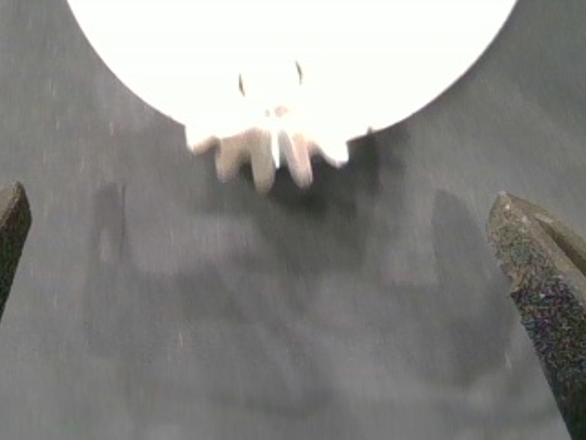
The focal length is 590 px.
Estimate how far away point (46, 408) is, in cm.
19.8
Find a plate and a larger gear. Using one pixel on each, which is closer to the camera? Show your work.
Plate: at (137, 6), depth ≈ 17.3 cm
Larger gear: at (269, 143), depth ≈ 14.6 cm
Comparison: 14.6 < 17.3
Closer to the camera: larger gear
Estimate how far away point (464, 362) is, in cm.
18.6
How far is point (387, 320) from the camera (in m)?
0.186
